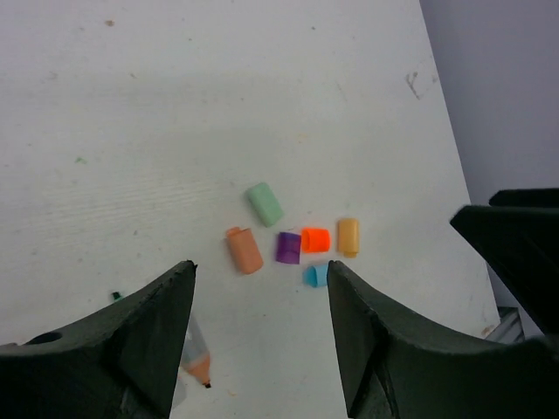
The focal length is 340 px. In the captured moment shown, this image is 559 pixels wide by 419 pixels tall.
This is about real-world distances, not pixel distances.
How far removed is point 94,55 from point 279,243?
23.5 centimetres

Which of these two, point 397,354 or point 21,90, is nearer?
point 397,354

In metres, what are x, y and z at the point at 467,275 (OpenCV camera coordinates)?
(0.306, 0.106, 0.565)

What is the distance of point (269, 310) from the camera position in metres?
0.341

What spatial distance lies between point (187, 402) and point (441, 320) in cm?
38.7

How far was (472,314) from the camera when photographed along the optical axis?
55.9cm

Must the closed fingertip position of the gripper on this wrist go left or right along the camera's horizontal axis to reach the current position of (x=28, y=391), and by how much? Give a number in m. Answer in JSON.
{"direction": "left", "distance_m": 0.029}

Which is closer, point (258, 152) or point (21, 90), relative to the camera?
point (21, 90)

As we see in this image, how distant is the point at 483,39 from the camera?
0.578m

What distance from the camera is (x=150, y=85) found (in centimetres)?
30.3

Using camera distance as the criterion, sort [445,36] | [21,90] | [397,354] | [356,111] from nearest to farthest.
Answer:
[397,354] < [21,90] < [356,111] < [445,36]

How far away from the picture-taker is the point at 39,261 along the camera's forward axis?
0.240 meters

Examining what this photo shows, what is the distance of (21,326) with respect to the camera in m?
0.229

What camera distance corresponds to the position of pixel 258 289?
0.337 meters

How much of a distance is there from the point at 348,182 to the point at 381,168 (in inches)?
2.83

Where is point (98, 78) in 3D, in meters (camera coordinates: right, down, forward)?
(-0.155, -0.111, 0.279)

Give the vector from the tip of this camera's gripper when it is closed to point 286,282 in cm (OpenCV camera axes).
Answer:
(0.9, 4.9, 20.9)

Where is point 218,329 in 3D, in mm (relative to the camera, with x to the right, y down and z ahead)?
(-60, 107, 308)

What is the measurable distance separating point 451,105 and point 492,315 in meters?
0.392

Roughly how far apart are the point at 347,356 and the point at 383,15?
0.567m

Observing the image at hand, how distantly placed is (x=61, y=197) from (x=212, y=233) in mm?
123

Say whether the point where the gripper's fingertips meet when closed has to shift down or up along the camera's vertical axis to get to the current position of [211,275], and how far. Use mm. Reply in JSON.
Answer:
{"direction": "down", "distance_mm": 33}

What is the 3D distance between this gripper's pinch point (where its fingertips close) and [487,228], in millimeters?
120

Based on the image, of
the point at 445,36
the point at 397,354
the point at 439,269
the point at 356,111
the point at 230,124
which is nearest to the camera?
the point at 397,354

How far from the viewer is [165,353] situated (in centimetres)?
10.7

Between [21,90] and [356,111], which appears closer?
[21,90]

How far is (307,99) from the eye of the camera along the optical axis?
0.412 meters
